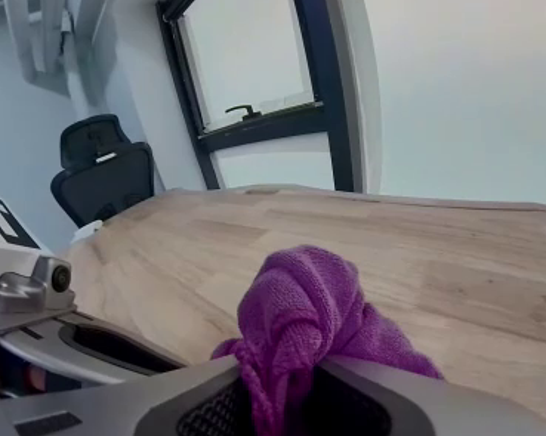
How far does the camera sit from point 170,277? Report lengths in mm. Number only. 306
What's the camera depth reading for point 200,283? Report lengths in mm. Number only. 275
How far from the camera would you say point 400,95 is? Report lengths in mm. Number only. 601
